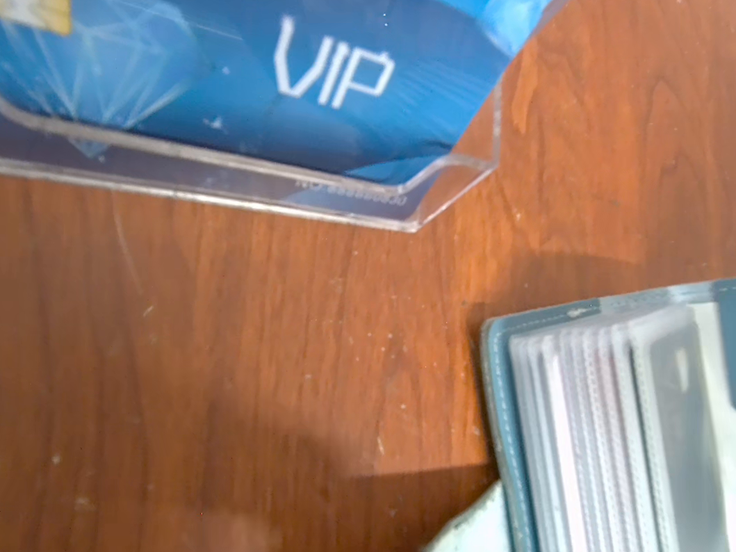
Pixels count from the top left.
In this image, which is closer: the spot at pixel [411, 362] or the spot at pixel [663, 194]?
The spot at pixel [411, 362].
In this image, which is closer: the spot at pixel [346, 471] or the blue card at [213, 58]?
The blue card at [213, 58].
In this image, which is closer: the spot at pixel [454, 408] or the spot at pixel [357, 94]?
The spot at pixel [357, 94].
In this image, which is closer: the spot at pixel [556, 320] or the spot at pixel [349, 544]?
The spot at pixel [349, 544].
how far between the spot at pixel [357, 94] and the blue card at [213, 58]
Roughly 1.0 in.
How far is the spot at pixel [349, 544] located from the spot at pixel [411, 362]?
Roughly 1.7 in.
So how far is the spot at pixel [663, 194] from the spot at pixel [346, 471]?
Roughly 6.6 in.
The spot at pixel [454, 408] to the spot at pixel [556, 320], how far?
Roughly 1.5 in.
